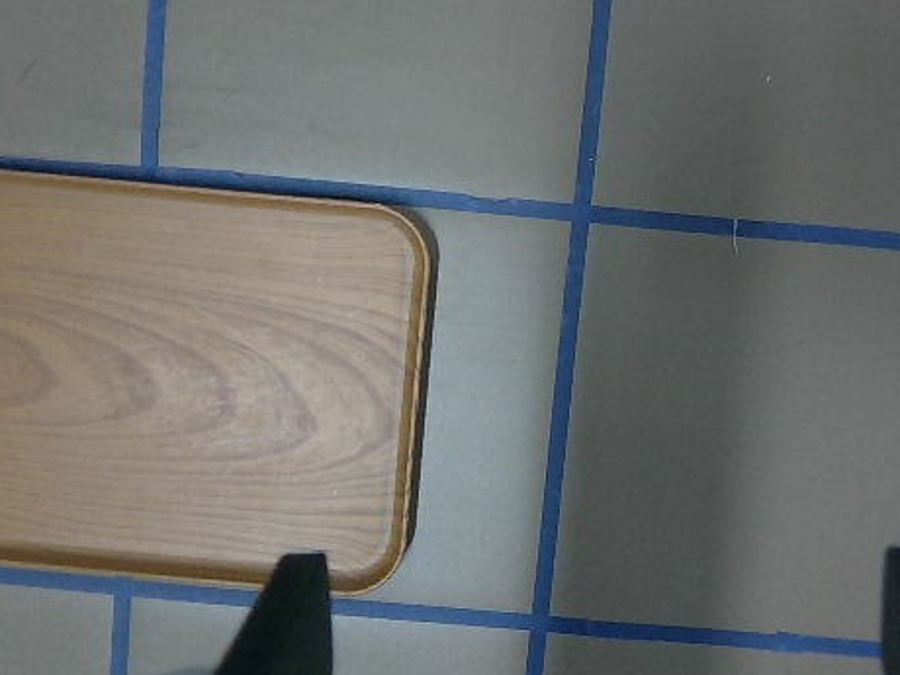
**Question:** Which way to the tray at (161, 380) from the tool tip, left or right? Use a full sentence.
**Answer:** Relative to the gripper, the tray at (161, 380) is on the left.

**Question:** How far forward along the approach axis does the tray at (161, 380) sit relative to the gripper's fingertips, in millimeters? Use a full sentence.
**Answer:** Projected onto the approach axis, the distance from the fingertips to the tray at (161, 380) comes to 348 mm.

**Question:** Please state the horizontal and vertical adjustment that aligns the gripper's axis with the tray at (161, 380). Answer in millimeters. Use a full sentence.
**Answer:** It's 221 mm left and 56 mm down in the gripper's frame.

